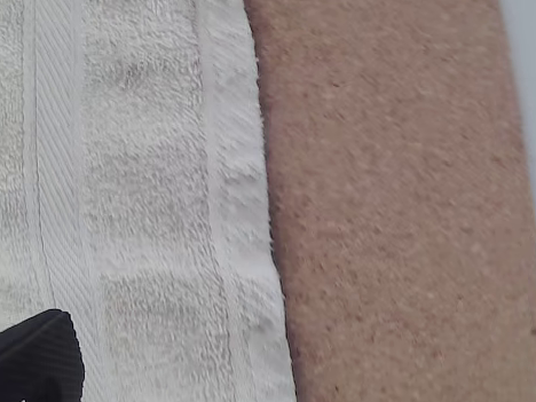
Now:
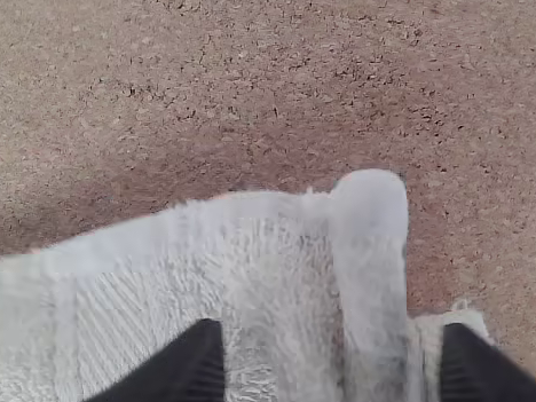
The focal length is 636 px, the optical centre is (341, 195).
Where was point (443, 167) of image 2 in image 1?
[336, 87]
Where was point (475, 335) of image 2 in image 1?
on the gripper
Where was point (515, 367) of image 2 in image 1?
on the gripper
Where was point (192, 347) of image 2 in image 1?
on the gripper
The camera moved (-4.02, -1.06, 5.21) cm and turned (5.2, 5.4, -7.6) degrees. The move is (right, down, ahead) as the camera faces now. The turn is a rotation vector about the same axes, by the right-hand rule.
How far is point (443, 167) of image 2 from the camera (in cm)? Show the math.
Match in image 1: (336, 87)
Lens distortion: small
With the camera's turn undone = (336, 87) rotated by (-5.2, -5.4, 7.6) degrees = (287, 142)
Shift in x = 287 − 443 = -156 px
Pixels from centre = 287 − 341 = -54 px
Depth = (focal length × move right − pixels from centre × move ahead) ÷ shift = (636 × (-4.02) − (-54) × 5.21) ÷ (-156) = (-2556.72 − (-281.34)) ÷ (-156) = -2275.38 ÷ (-156) = 14.6 cm
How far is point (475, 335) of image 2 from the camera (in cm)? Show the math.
Match in image 1: it moves with the camera, so can't triangulate
Depth by eye ≈ 10.3 cm
